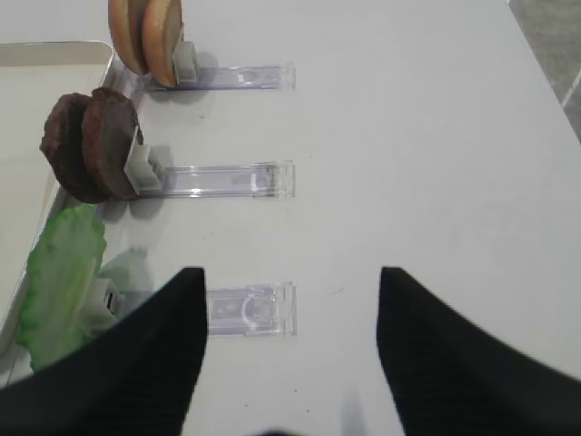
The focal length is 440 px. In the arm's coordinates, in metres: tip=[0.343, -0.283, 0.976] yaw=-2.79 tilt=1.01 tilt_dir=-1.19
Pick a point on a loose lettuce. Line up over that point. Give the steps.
Loose lettuce: pixel (59, 273)
Where the gripper would land: (304, 425)
Offset right in the image: about -0.131 m
Offset up in the image: about 0.062 m
Image right, in the arm's axes = (cos(yaw), sin(yaw)) = (cos(-2.79), sin(-2.79)) = (-0.939, -0.344)
Image up, in the arm's axes = (-sin(yaw), cos(yaw)) = (0.344, -0.939)
Move = offset right * image right + offset up * image up = -0.131 * (-0.939, -0.344) + 0.062 * (0.344, -0.939) = (0.144, -0.013) m
Target = tip + move = (0.343, -0.283) + (0.144, -0.013) = (0.487, -0.296) m
Length of the move = sqrt(0.144^2 + (-0.013)^2) = 0.145 m
Already lined up (within 0.02 m)? 0.145 >= 0.02, so no
